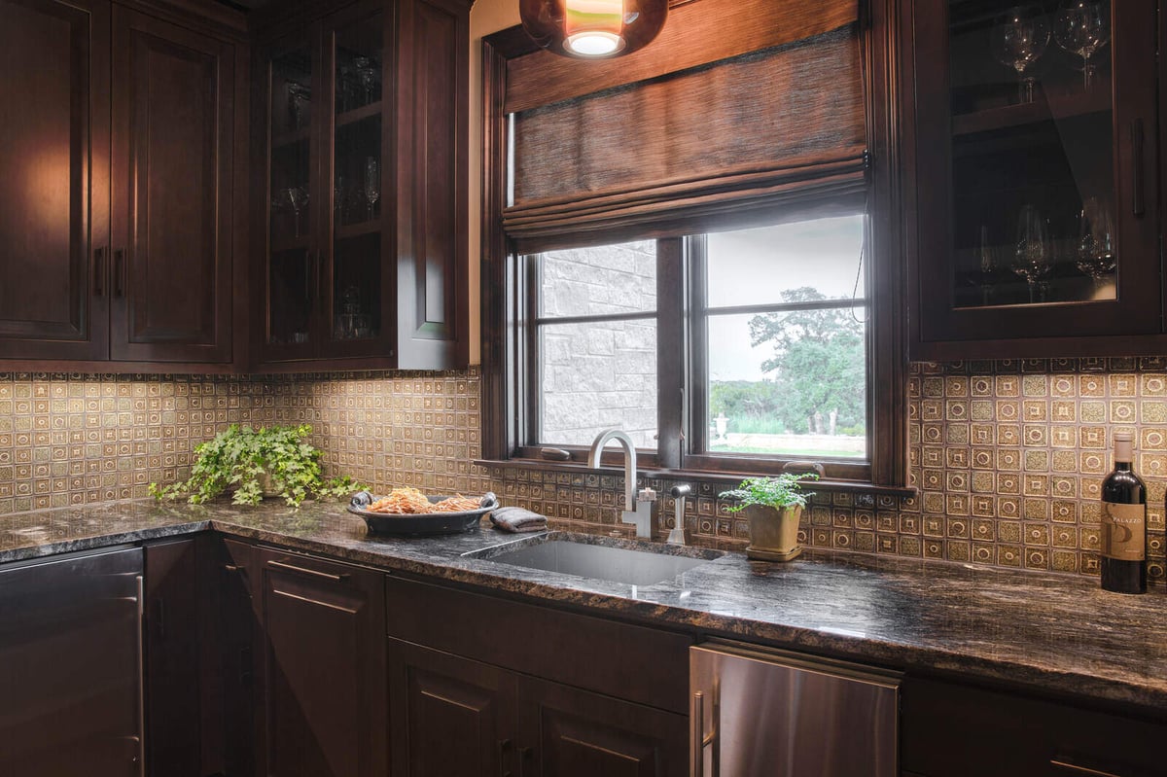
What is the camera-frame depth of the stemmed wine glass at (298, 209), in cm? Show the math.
Edge pixels: (294, 186), (303, 235)
Actual size across the line of sight ≈ 17.9 cm
Apparent size = √((303 - 294)² + (235 - 186)²) = 50 px
Focal length ≈ 750 px
Depth = focal length × actual size / apparent size = 750 × 17.9 / 50 = 268.5 cm
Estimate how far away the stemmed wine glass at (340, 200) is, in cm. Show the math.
Edge pixels: (341, 176), (341, 224)
Actual size across the line of sight ≈ 16.6 cm
Apparent size = 224 - 176 = 48 px
Depth = focal length × actual size / apparent size = 750 × 16.6 / 48 = 259.4 cm
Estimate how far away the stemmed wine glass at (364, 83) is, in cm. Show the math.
Edge pixels: (357, 52), (357, 107)
Actual size across the line of sight ≈ 18.4 cm
Apparent size = 107 - 52 = 55 px
Depth = focal length × actual size / apparent size = 750 × 18.4 / 55 = 250.9 cm
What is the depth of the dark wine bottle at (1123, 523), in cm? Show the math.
Edge pixels: (1124, 434), (1124, 593)
Actual size across the line of sight ≈ 31.0 cm
Apparent size = 593 - 434 = 159 px
Depth = focal length × actual size / apparent size = 750 × 31.0 / 159 = 146.2 cm
